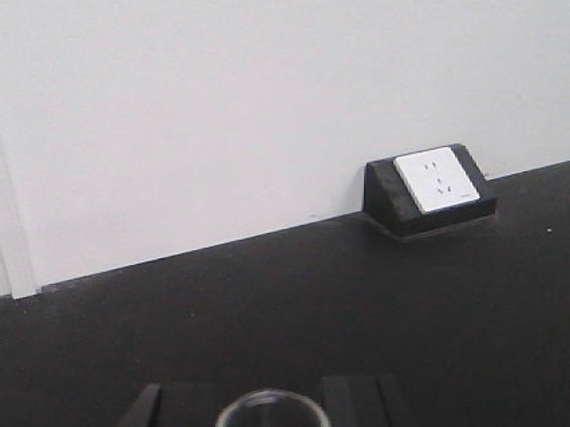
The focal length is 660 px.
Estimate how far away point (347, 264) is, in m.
0.757
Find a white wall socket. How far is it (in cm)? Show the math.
Location: (436, 180)
Edges: (420, 152), (451, 206)
Size in pixels = sqrt((451 - 420)**2 + (206 - 152)**2) = 62 px
Physical size ~ 8.3 cm
Depth = focal length * physical size / size in pixels = 660 * 8.3 / 62 = 88.4 cm
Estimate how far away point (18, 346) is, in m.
0.638
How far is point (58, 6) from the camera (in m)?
0.609
